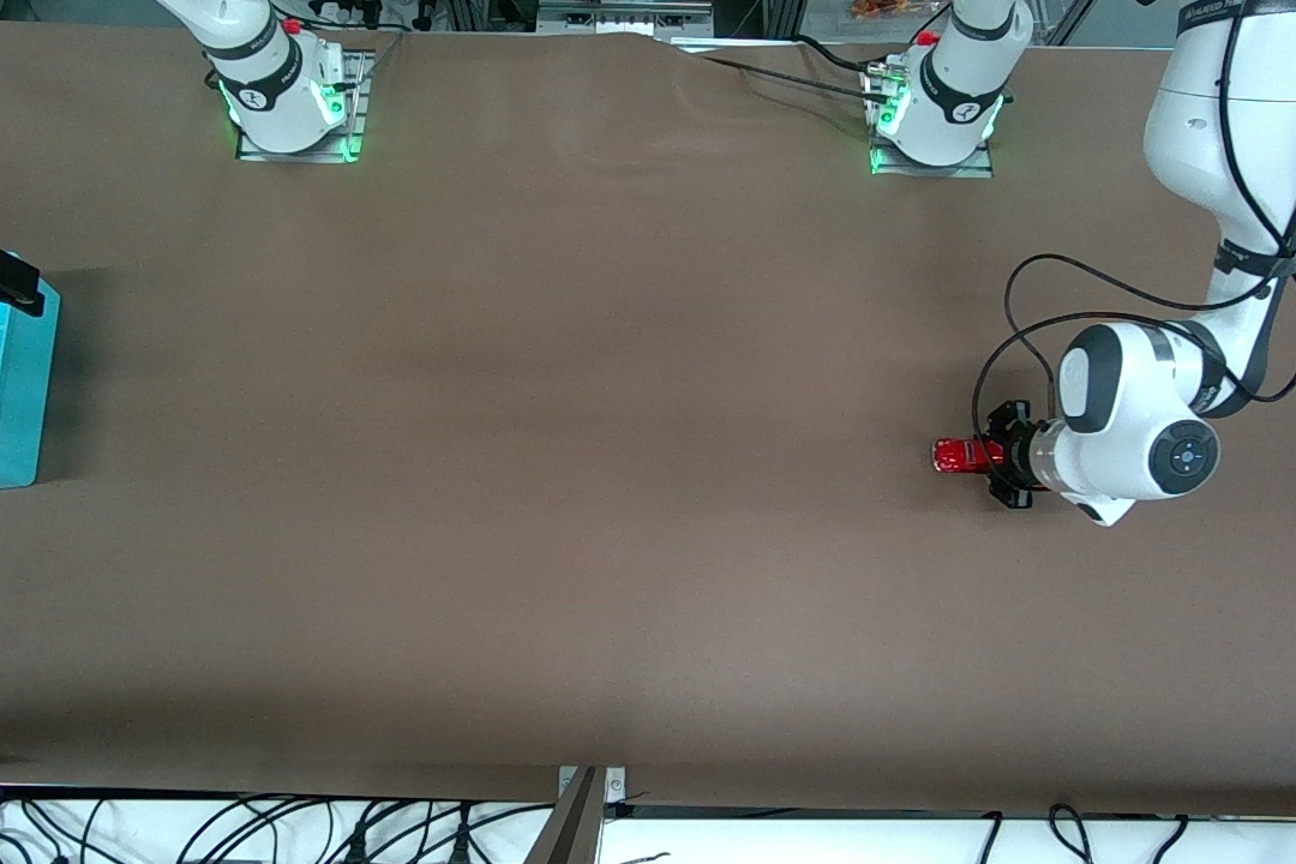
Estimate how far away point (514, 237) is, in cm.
120.7
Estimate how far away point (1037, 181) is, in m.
1.236
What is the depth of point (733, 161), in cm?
124.0
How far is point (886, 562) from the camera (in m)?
1.046
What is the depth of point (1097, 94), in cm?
129.4
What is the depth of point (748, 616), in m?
1.027
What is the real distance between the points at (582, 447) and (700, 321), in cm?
26.0
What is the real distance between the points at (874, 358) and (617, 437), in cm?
39.2
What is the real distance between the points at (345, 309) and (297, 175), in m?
0.255
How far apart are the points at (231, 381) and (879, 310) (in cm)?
95.5
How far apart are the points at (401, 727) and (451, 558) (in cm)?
21.8
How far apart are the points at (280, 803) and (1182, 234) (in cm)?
151.5
